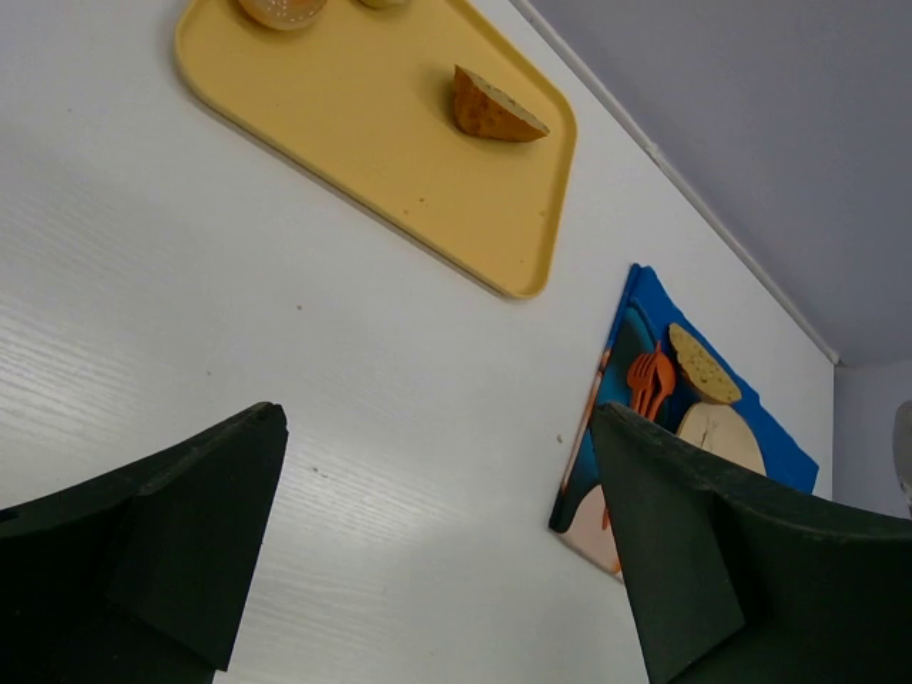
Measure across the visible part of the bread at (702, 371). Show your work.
Actual size: about 9.1 cm
Edges: (669, 332), (729, 403)
Size in pixels = sqrt((729 - 669)^2 + (403 - 332)^2) = 93 px
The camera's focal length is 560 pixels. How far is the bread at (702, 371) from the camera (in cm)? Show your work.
Depth = focal length * actual size / size in pixels = 560 * 9.1 / 93 = 54.8 cm
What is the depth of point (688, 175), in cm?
66.6
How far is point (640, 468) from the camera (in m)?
0.112
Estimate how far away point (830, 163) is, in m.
0.596
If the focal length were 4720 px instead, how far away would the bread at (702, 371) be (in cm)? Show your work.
Depth = focal length * actual size / size in pixels = 4720 * 9.1 / 93 = 461.8 cm
